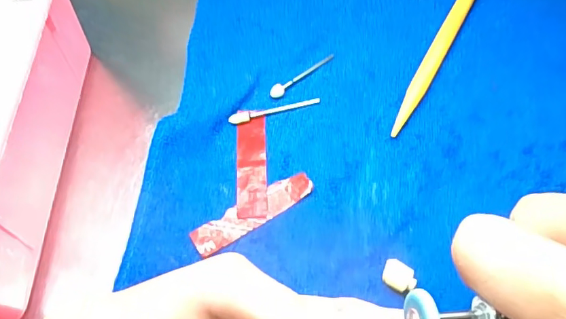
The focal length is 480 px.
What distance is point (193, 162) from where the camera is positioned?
23.2 centimetres

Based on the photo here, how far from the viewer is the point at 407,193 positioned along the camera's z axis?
0.218m

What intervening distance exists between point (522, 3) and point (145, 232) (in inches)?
9.47

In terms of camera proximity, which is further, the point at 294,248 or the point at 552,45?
the point at 552,45

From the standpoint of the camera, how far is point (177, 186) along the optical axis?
0.228 meters

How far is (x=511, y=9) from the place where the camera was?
0.887 ft

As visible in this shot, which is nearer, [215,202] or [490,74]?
[215,202]

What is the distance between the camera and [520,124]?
0.761ft

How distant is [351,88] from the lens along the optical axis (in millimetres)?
248

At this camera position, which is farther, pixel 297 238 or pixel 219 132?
pixel 219 132

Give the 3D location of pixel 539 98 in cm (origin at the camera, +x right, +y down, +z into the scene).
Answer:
(13.0, -3.1, 24.0)

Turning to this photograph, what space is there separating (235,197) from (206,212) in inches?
0.58

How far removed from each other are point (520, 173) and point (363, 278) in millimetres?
89

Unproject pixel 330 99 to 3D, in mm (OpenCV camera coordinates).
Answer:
(25, -31, 245)

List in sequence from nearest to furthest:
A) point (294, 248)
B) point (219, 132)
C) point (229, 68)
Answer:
point (294, 248) → point (219, 132) → point (229, 68)

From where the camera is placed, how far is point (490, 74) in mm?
250

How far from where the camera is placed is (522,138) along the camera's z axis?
22.8cm

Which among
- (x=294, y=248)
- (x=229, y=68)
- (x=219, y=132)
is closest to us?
(x=294, y=248)

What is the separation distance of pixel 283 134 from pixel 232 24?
3.23 inches

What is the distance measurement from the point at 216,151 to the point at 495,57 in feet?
0.514

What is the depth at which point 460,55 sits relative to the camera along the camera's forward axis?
255 mm

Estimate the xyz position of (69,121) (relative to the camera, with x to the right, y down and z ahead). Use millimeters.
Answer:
(-108, -19, 242)

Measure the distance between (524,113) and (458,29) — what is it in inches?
2.30
